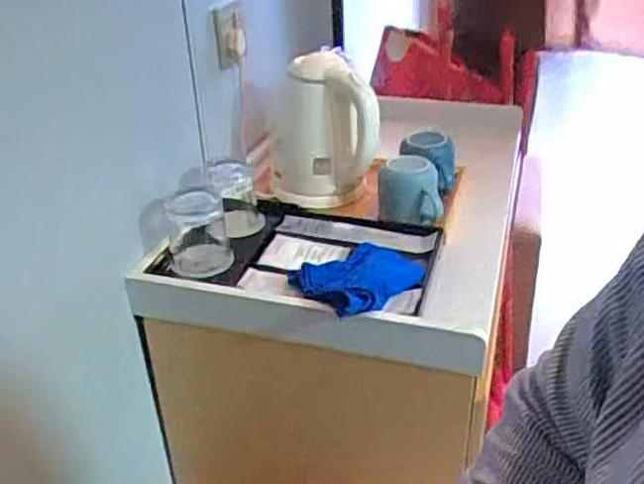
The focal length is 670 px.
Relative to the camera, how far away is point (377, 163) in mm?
939

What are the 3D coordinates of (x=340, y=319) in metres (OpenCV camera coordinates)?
(0.019, 0.079, 0.682)

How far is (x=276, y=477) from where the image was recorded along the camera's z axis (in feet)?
2.748

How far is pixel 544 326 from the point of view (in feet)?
8.092

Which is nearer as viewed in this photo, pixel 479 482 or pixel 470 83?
pixel 479 482

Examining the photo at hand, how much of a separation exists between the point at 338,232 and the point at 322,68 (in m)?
0.201

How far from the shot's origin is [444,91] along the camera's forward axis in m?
1.152

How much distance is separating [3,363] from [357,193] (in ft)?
1.627

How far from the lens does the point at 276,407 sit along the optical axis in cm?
78.9

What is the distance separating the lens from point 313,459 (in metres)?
0.815

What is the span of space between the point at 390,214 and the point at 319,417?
0.929ft

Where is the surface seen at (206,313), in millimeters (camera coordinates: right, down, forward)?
(-125, 78, 733)

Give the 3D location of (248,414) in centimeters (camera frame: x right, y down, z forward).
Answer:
(-8.8, 20.4, 80.3)

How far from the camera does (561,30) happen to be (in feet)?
4.196

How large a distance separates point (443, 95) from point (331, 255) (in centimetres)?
47.9

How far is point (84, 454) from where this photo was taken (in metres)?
0.850

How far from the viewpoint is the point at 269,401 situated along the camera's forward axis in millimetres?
786

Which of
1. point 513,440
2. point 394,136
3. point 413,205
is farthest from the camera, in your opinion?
point 394,136

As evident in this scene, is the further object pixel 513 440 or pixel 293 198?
pixel 293 198

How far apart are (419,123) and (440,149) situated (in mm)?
137

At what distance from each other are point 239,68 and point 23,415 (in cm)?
50.4

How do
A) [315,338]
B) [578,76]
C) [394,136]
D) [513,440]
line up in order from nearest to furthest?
[513,440]
[315,338]
[394,136]
[578,76]

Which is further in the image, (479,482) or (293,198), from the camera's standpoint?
(293,198)
